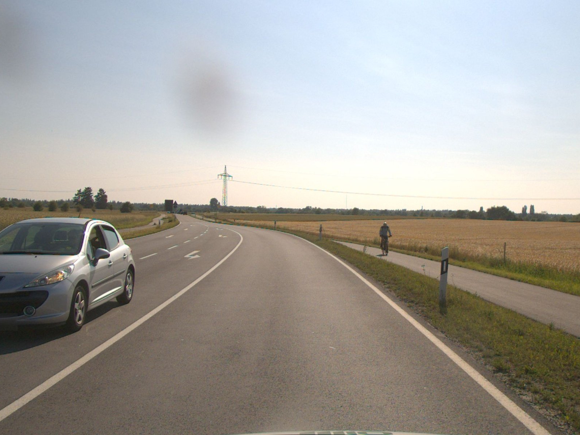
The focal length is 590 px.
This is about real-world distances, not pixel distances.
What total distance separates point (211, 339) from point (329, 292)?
15.9 ft

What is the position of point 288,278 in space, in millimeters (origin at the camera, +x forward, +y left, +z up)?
(14738, 44, -1461)

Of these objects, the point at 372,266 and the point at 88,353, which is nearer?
the point at 88,353

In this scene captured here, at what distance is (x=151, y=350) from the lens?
269 inches

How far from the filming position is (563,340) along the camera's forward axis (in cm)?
762

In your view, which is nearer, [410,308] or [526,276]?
[410,308]

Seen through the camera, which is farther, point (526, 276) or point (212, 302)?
point (526, 276)

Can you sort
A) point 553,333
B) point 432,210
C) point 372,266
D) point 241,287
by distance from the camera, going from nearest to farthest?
point 553,333
point 432,210
point 241,287
point 372,266

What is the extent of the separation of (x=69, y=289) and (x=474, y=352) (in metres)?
5.13

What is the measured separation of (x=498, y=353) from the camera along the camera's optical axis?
21.6 feet

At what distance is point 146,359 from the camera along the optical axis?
21.2 feet

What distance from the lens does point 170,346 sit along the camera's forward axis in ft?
23.1

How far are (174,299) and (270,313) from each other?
2368mm

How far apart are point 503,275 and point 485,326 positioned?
44.3 ft

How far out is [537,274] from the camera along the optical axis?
20737 millimetres

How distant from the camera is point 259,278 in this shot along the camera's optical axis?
14.7m

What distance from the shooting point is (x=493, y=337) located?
24.1 feet

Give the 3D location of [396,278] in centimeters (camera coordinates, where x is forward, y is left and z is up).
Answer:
(1448, -266, -145)

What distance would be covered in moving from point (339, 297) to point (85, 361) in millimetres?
5833

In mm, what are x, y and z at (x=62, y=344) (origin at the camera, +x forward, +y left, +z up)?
(7245, 2756, -1470)

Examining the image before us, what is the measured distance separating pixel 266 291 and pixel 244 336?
4.64 m

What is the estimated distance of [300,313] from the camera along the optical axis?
9440mm

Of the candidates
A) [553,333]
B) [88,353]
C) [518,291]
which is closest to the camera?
[88,353]
